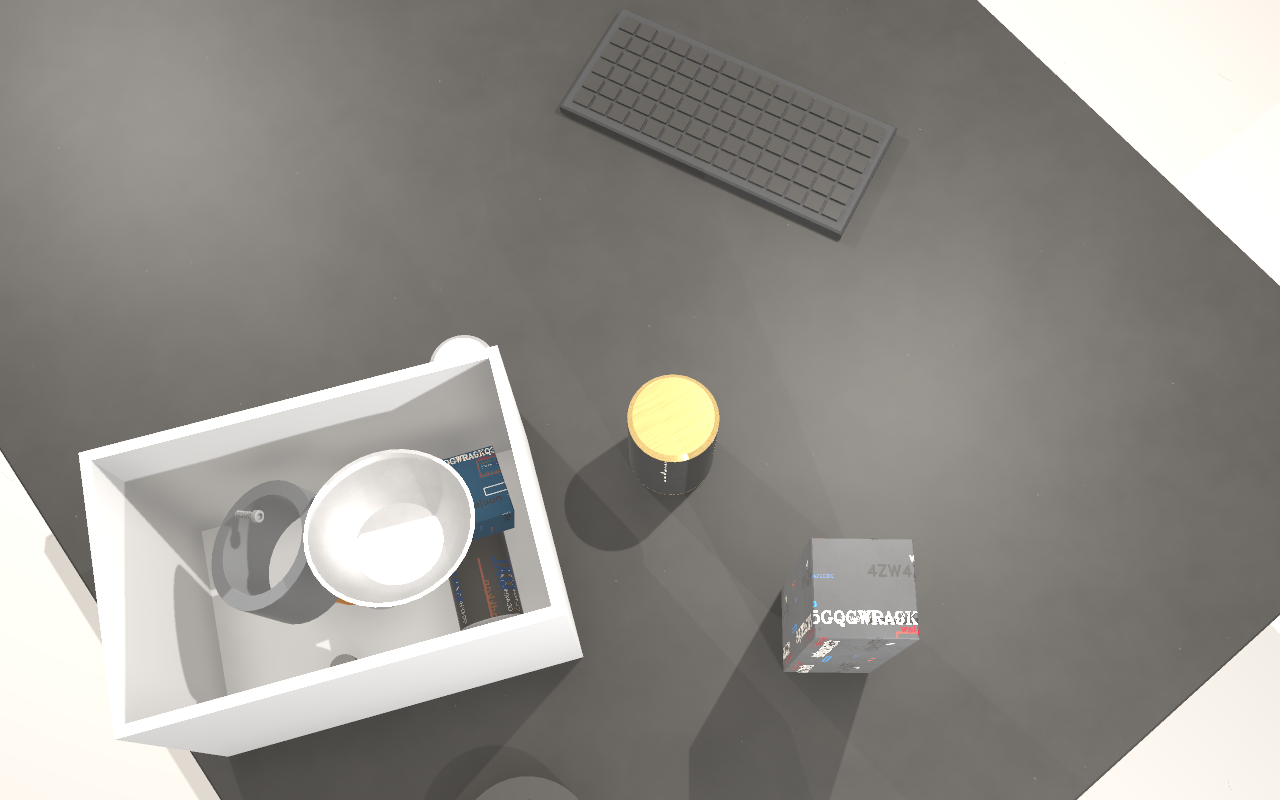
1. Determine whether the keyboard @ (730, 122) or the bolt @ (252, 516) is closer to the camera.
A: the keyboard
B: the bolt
B: the bolt
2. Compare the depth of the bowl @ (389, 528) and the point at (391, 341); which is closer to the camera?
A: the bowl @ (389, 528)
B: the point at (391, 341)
A: the bowl @ (389, 528)
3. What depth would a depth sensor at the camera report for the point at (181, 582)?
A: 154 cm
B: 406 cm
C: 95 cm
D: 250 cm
C: 95 cm
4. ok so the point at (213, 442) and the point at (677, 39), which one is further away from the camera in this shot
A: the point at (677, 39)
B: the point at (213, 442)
A: the point at (677, 39)
